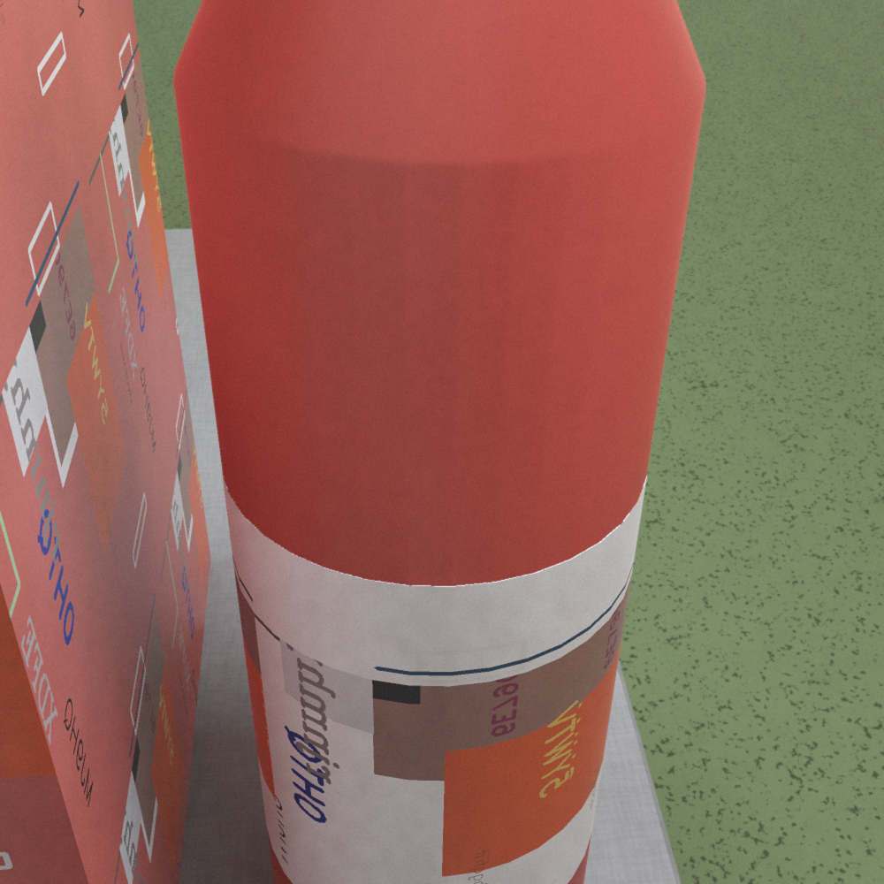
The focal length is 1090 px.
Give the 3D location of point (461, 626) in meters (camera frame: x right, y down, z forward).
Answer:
(0.003, 0.033, 0.198)

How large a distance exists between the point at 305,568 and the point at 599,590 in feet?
0.188

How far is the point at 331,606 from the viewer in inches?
7.89

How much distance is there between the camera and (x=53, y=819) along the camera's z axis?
19.6 centimetres

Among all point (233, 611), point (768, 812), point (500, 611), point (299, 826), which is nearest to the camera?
point (500, 611)

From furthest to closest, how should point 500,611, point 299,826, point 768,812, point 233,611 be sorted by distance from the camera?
point 768,812
point 233,611
point 299,826
point 500,611

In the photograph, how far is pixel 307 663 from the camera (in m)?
0.214

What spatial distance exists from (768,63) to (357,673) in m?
3.642

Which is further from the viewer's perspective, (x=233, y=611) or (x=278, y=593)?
(x=233, y=611)

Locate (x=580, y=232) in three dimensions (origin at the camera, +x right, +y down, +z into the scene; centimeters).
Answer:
(2.0, -3.1, 15.9)

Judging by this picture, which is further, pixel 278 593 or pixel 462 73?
pixel 278 593

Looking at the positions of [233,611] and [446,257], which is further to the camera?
[233,611]

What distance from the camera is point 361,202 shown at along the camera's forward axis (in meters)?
0.152

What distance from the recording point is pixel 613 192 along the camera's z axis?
158mm

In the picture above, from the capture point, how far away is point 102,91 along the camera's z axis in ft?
0.850

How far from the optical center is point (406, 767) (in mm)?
221

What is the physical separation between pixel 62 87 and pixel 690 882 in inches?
42.20

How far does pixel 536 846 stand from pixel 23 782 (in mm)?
115

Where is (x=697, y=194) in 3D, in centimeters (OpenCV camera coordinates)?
(60.1, -58.3, 256.9)

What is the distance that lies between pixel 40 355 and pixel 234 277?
0.145ft

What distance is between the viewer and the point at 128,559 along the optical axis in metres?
0.263

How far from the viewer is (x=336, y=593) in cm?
19.8

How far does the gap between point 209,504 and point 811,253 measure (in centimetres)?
210.1
